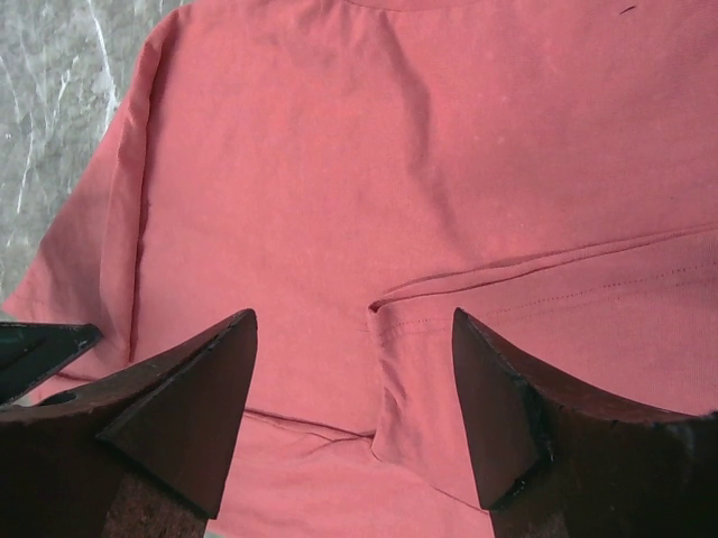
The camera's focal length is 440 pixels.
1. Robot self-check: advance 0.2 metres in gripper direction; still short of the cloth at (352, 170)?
no
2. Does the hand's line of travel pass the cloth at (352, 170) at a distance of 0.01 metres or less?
no
